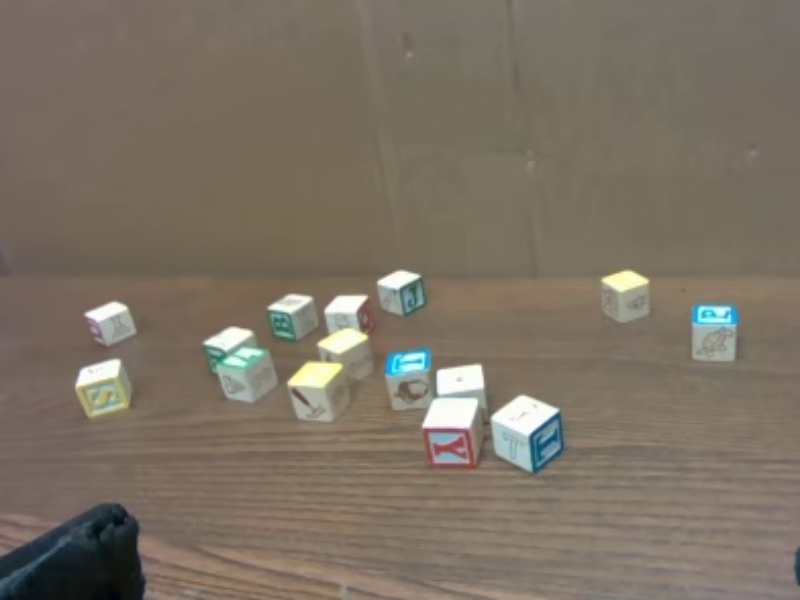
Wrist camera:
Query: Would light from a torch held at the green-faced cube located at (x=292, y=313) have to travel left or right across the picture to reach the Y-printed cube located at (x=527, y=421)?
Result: right
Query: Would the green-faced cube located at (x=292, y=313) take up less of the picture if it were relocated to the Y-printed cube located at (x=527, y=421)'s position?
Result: no
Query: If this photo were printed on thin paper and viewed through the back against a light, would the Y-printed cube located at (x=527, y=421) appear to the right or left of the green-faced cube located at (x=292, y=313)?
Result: left
